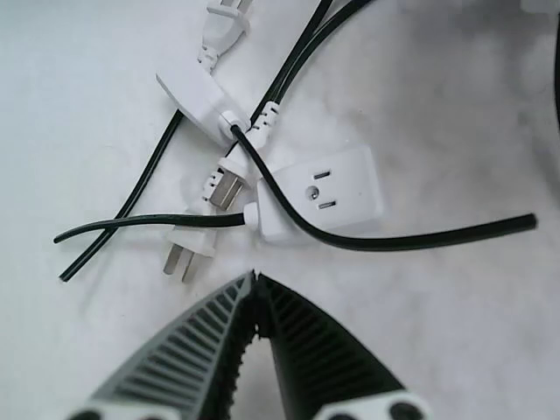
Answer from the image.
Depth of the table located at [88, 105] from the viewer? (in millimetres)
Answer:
Close to 254 millimetres.
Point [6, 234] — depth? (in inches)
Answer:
Roughly 10.0 inches.
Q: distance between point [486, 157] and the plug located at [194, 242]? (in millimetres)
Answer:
Close to 123 millimetres.
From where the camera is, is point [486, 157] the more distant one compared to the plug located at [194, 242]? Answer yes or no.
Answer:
no
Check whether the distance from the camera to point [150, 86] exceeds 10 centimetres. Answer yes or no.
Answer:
yes
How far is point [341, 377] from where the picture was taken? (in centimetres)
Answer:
8.7 centimetres.
